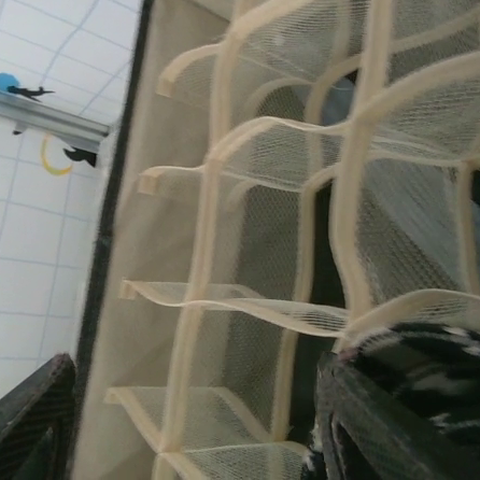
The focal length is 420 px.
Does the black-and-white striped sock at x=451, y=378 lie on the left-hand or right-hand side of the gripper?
right
